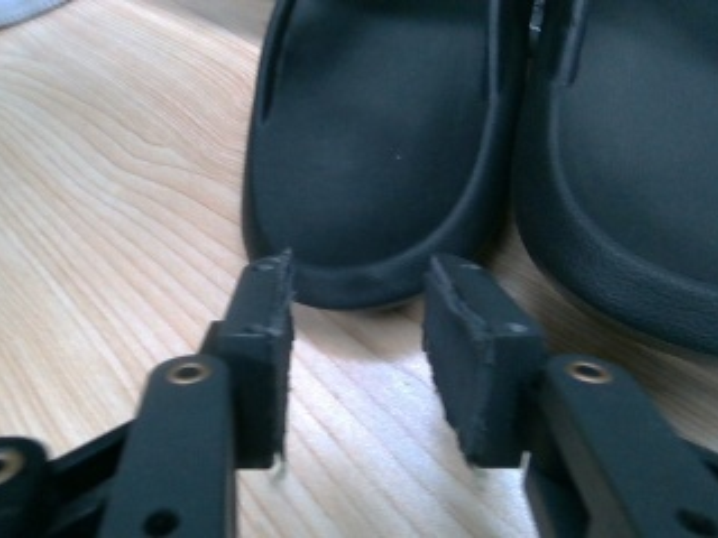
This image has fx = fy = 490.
Which of the point at [559, 305] and the point at [142, 169] is at the greater distance from the camera?
=> point at [142, 169]
What is the distance between the camera and the point at [182, 379] in centimeters? Leave out the unit.
=> 7
What's the range from the camera to the point at [21, 86] in centimeters? Leave out the unit.
=> 29
Guess how far the point at [274, 498] is from the lens. In centimeters, please. Leave out the unit.
=> 13
Need depth of the point at [288, 451] from the camera. In centimeters, please. Leave out the unit.
=> 14
How far into the scene is the point at [488, 189], counting from the camera in centimeters? Leave out the unit.
=> 14
How far do you reckon the point at [559, 305] is from the point at [142, 169] in centimeters? Leave out the unit.
=> 18
